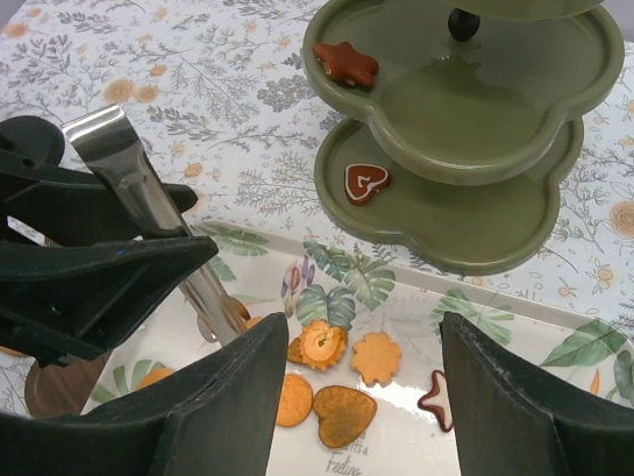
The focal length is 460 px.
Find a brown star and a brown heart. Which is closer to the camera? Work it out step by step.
Brown star: pixel (350, 68), depth ≈ 33.1 cm
Brown heart: pixel (346, 410), depth ≈ 37.6 cm
Depths: 33.1 < 37.6
Answer: brown star
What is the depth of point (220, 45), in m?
0.585
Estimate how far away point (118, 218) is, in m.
0.252
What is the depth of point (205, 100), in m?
0.551
